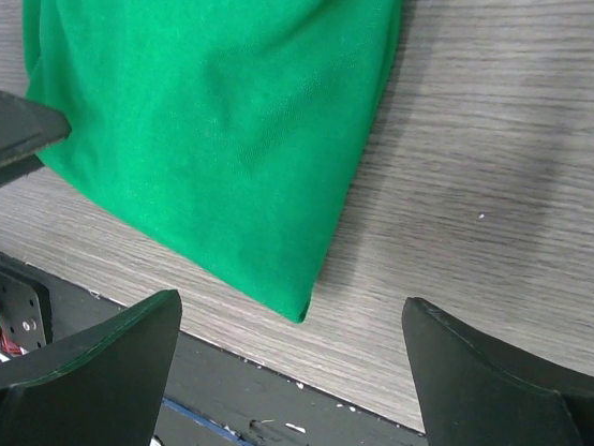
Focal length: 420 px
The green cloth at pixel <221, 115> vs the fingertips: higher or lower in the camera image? Higher.
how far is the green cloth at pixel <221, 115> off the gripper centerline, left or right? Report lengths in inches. Left by 1.1 inches.
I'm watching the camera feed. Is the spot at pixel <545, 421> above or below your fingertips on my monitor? Below.
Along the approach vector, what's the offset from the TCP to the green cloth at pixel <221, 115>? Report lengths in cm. 6.6 centimetres.
